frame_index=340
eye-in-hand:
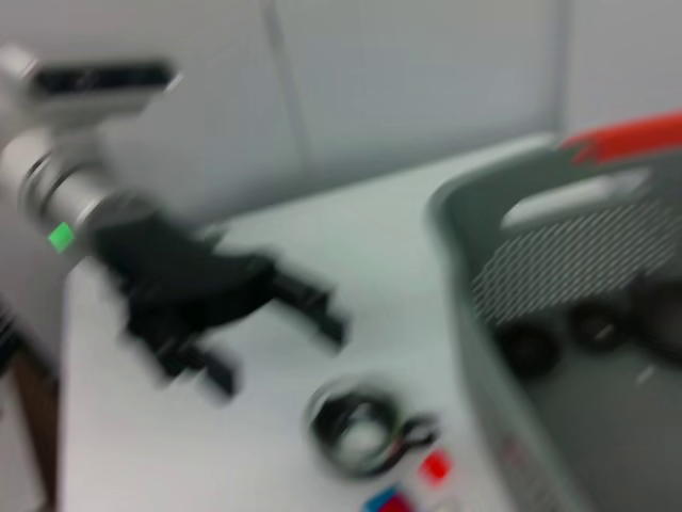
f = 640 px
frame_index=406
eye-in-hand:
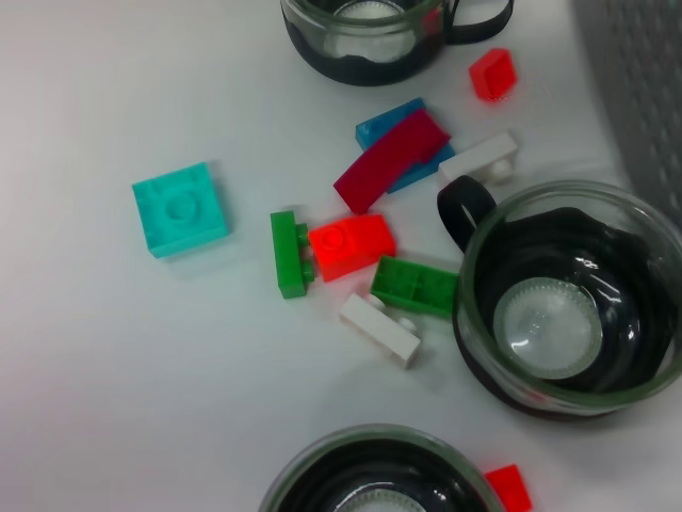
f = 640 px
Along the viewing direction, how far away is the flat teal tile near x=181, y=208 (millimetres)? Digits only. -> 261
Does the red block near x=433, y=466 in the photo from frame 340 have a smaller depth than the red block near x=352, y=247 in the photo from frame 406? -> nope
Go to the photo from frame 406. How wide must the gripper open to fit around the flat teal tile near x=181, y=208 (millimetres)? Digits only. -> 32
